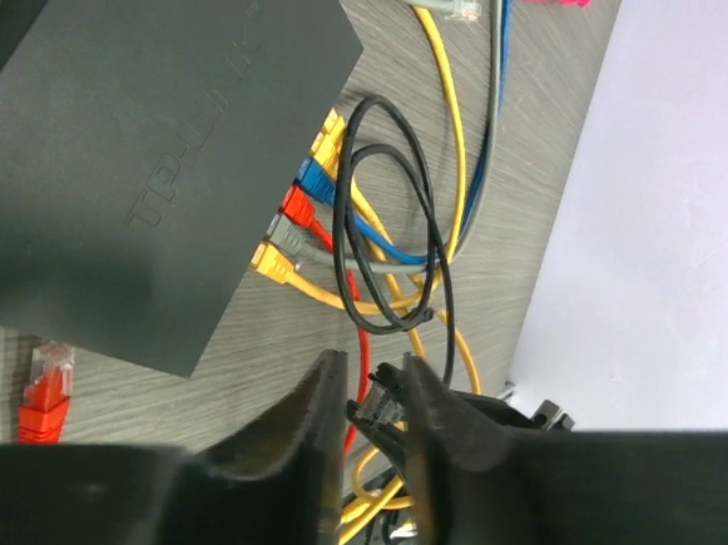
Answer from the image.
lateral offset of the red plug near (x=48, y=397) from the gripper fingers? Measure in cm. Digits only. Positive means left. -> +10.5
